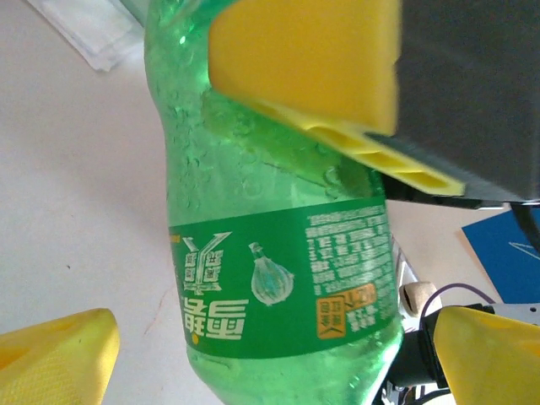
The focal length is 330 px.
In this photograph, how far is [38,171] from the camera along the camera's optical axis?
21.5 centimetres

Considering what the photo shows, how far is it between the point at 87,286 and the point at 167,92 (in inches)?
6.86

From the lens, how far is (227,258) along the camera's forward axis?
0.072m

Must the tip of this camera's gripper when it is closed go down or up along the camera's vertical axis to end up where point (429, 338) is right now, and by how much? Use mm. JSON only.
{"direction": "down", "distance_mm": 129}

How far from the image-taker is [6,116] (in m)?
0.214

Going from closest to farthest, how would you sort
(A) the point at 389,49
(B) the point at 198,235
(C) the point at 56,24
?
(A) the point at 389,49, (B) the point at 198,235, (C) the point at 56,24

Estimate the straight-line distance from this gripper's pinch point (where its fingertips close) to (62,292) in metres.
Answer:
0.165

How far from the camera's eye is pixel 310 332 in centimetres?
6.9

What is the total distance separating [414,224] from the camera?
0.677 m

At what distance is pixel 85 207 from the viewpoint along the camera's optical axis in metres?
0.229

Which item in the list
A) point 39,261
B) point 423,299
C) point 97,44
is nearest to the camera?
point 39,261

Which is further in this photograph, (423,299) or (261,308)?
(423,299)

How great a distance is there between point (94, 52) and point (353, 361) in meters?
0.324

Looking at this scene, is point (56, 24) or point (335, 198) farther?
point (56, 24)

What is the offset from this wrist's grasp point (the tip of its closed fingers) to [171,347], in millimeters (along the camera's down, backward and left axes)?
(68, -141, 72)

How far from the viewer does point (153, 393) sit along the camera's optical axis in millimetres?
212

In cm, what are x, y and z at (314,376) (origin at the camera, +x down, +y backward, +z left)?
(3.7, -7.0, -0.9)

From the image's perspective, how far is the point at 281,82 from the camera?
62 millimetres

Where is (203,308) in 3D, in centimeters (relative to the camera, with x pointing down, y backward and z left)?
(2.4, -7.6, 1.5)

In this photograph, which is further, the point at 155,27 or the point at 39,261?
the point at 39,261

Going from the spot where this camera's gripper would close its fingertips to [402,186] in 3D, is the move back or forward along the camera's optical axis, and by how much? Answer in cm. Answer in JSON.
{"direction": "forward", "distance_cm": 3.8}

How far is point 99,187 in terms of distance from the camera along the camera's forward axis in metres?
0.243

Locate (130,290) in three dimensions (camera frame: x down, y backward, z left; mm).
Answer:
(61, -229, 97)

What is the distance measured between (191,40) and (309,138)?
38 millimetres

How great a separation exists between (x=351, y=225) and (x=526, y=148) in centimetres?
3.5

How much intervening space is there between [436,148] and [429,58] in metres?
0.015

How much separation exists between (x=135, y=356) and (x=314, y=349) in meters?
0.187
